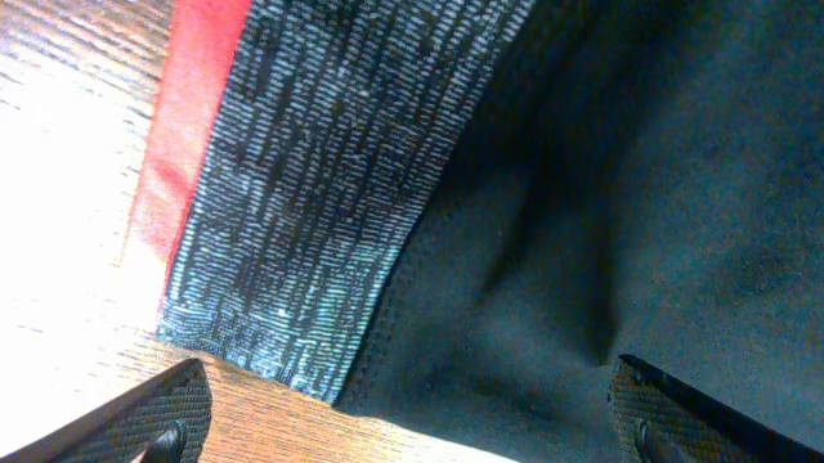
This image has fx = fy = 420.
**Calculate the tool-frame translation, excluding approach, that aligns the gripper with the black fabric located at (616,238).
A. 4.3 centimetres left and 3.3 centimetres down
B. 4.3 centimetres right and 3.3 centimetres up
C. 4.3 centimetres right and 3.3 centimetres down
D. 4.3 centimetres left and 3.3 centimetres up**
B

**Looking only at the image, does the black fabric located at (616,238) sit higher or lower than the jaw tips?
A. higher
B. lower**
A

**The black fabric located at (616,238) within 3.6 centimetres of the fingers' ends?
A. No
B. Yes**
A

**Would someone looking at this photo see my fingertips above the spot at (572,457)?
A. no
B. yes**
B

